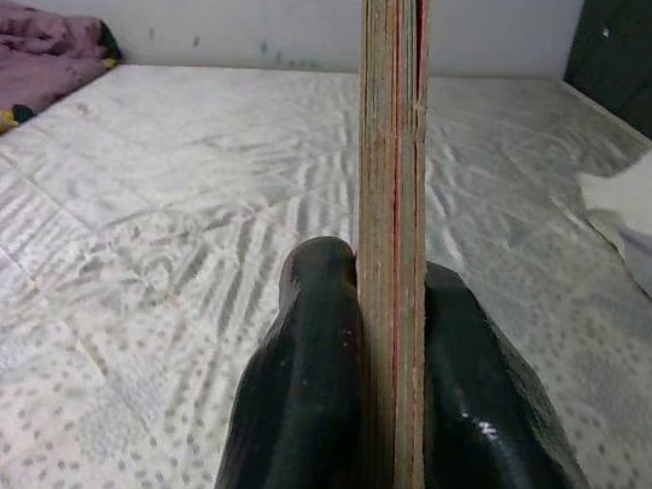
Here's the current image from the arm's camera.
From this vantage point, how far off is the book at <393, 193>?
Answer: 7.0 cm
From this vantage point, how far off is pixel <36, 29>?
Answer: 125.4 cm
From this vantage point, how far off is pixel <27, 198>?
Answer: 73.4 cm
